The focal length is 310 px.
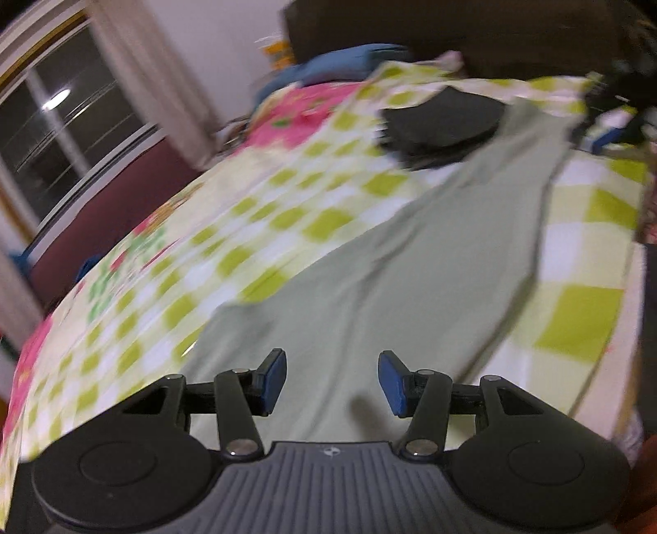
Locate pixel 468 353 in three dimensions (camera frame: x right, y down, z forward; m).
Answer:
(0.092, 0.045, 0.186)

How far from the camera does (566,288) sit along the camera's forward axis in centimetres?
16.0

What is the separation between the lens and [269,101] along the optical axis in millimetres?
1105

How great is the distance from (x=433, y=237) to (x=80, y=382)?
581 millimetres

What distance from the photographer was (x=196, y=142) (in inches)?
71.05

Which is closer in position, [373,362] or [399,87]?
[373,362]

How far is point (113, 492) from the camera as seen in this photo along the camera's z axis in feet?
0.119

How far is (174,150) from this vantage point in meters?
1.768

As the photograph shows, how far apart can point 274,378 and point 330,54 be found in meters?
0.988

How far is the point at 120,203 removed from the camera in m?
1.685

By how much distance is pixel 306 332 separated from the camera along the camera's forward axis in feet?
0.876

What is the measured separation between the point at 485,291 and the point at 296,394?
0.164 meters

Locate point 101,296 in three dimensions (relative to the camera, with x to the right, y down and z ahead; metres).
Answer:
(-0.621, 0.030, 0.659)

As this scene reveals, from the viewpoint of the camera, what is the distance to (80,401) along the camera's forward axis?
1.086 feet

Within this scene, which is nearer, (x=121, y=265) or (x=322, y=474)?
(x=322, y=474)

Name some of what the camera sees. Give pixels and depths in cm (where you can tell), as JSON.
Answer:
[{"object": "dark headboard", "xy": [451, 32]}, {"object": "curtain", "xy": [147, 72], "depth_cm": 143.3}, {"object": "green-and-white checked sheet", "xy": [287, 197], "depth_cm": 54.8}, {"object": "black folded garment", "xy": [444, 123], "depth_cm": 40.2}]

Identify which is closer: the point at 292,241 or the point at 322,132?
the point at 292,241

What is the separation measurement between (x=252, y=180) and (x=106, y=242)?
1669mm
